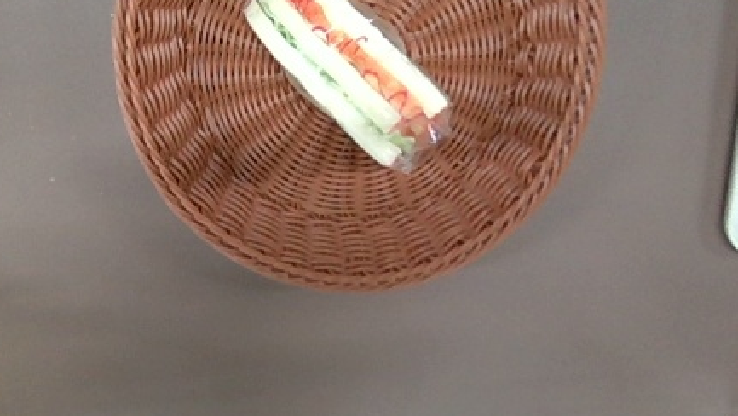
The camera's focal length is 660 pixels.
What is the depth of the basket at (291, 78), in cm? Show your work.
True size ~ 29.0 cm
Edge pixels: (116, 78), (599, 78)
Apparent size = 599 - 116 = 483 px
Distance = focal length * true size / apparent size = 660 * 29.0 / 483 = 39.6 cm
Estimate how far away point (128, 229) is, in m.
0.495
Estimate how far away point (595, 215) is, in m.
0.487
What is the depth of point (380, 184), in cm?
46.6
